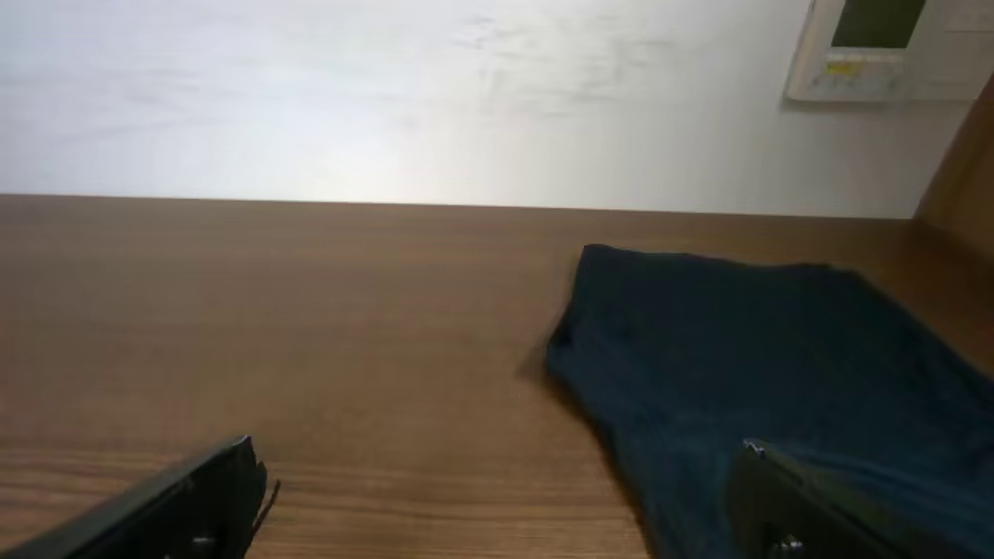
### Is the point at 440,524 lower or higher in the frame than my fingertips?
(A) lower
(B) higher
(A) lower

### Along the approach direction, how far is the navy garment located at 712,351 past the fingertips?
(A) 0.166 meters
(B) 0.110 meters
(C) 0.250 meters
(C) 0.250 meters

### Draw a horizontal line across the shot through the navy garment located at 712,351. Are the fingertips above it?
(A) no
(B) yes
(A) no

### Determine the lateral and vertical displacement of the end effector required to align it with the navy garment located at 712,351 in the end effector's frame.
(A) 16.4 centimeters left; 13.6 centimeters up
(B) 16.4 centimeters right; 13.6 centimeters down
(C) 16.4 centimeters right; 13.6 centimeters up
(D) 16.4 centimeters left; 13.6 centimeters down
(B) 16.4 centimeters right; 13.6 centimeters down

